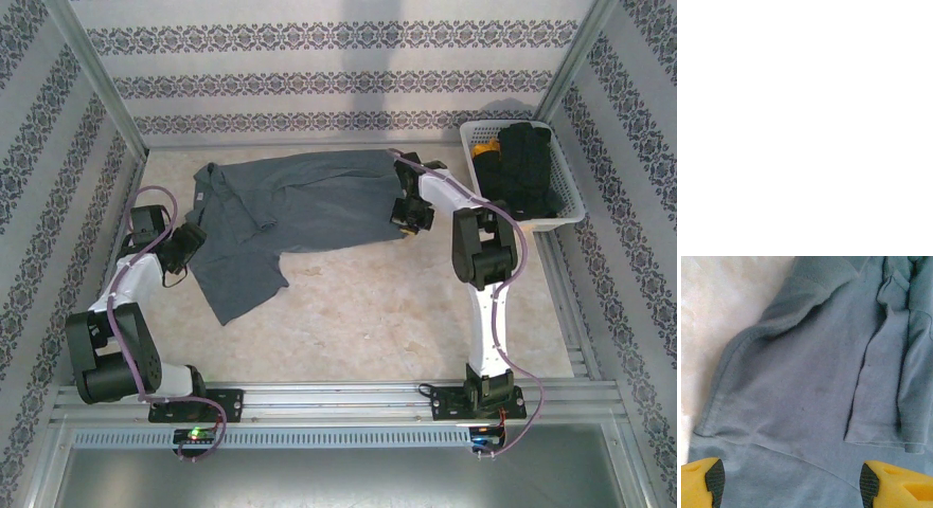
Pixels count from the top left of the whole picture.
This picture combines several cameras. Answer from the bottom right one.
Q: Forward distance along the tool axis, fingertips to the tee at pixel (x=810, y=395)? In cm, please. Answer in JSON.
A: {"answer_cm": 10.6}
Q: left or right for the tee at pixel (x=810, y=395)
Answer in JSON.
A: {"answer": "right"}
